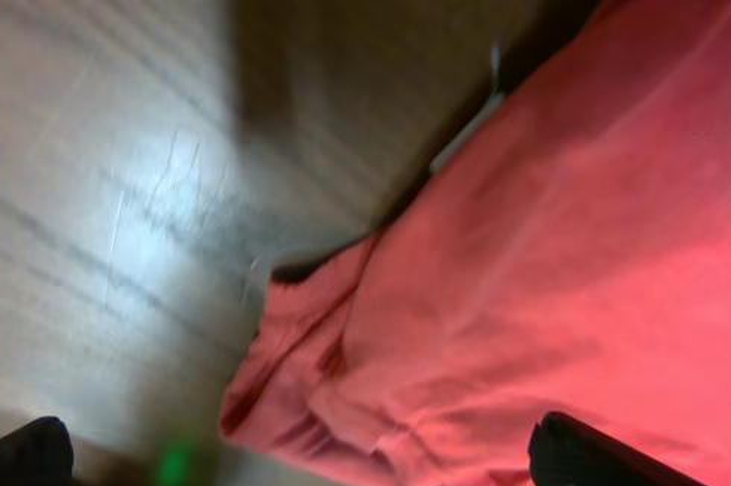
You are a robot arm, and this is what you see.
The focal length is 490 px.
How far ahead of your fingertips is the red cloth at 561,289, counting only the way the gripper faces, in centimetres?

7.3

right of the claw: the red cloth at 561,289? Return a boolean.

true

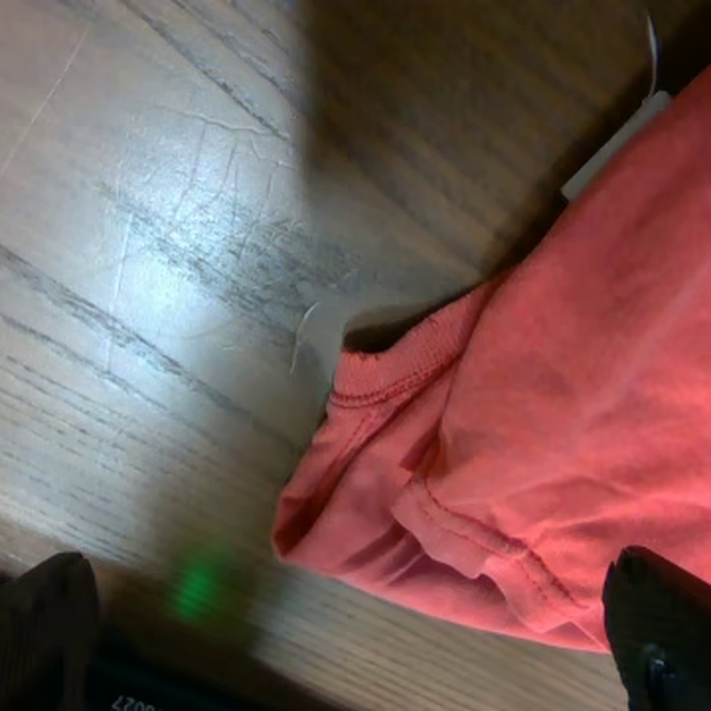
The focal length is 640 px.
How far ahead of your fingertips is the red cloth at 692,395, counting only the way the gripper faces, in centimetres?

7.4

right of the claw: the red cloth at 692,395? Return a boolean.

true

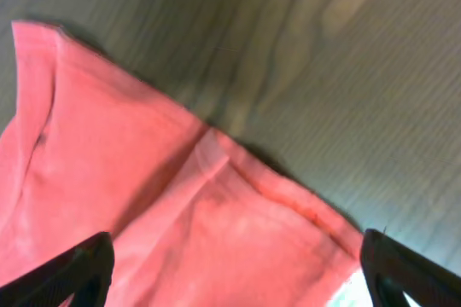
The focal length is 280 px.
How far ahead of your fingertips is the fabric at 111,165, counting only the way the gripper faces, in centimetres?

12.0

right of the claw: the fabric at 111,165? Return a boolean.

false

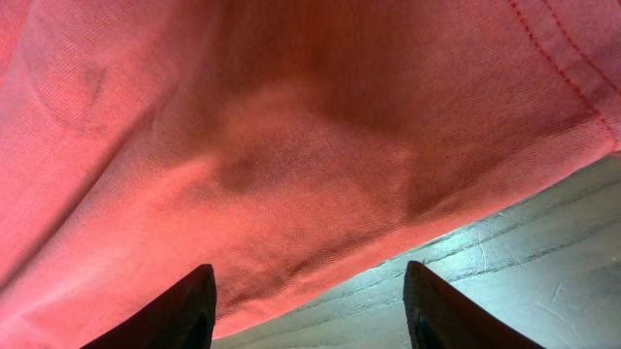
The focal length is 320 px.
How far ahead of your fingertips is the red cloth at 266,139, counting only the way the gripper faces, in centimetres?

4.3

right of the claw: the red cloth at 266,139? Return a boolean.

false

